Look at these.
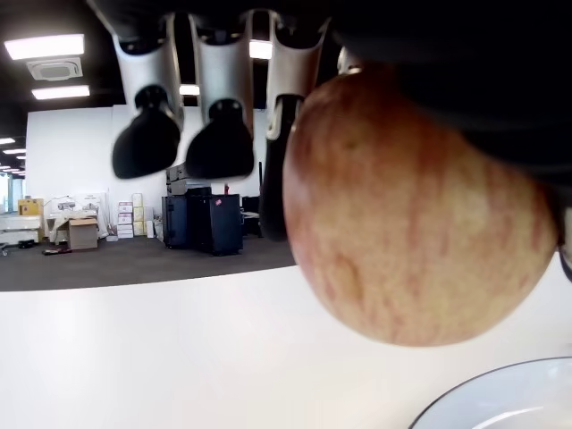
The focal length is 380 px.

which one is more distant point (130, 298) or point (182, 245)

point (182, 245)

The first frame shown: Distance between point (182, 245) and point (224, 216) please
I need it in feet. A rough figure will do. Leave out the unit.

3

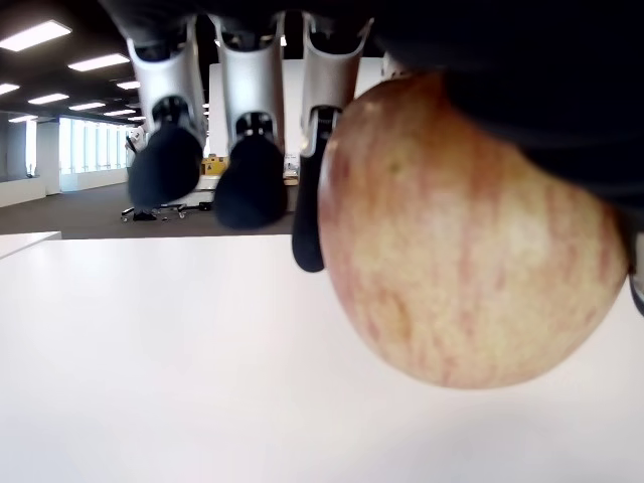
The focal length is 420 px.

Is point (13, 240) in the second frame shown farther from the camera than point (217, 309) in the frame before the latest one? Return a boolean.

True

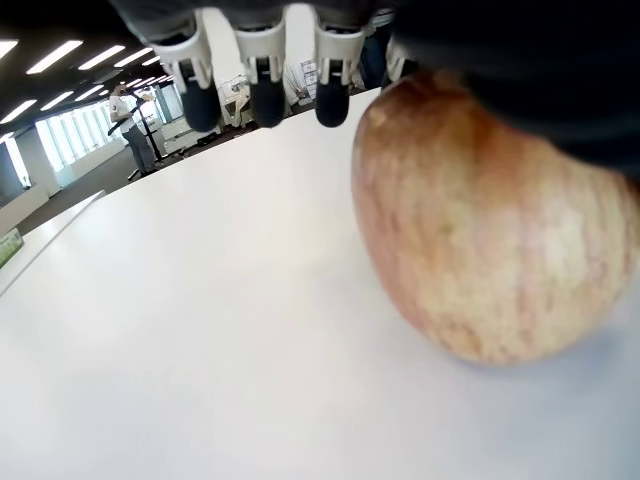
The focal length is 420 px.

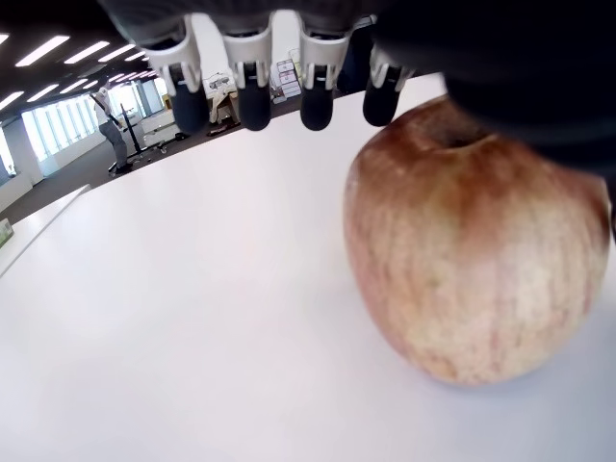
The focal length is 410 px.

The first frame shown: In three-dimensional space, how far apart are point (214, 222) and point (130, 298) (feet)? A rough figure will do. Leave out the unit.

13

